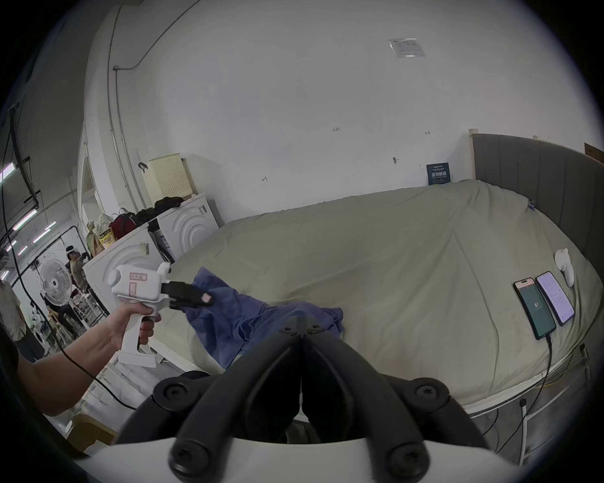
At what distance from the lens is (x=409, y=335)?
0.28 m

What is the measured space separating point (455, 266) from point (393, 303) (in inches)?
8.23

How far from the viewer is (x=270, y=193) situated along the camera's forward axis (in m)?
1.45

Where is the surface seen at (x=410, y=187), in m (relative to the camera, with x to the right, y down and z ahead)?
(0.697, -0.342, 1.015)

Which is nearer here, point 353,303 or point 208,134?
point 353,303

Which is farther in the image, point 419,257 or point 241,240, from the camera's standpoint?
point 241,240

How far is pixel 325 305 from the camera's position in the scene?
41.9 cm

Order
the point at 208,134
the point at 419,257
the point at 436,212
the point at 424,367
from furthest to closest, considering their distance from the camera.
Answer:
the point at 208,134, the point at 436,212, the point at 419,257, the point at 424,367

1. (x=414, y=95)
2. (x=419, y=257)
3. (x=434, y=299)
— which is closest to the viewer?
(x=434, y=299)

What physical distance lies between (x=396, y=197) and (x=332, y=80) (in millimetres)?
887

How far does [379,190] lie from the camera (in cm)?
118.6

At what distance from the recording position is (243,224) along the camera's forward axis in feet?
4.31

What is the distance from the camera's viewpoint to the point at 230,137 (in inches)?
51.09

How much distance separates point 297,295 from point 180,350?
392mm

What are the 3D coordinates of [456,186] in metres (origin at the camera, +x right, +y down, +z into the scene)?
(0.902, -0.316, 0.792)

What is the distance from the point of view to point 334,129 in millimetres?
1075

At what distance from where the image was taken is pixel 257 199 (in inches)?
59.75

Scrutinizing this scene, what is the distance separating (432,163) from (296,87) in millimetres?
1074

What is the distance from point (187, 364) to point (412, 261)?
0.69 meters

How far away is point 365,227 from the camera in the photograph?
2.314ft

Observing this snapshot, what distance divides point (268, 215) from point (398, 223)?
3.150 ft

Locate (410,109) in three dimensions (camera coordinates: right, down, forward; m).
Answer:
(0.706, -0.854, 0.848)

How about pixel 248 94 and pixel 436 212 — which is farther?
pixel 248 94
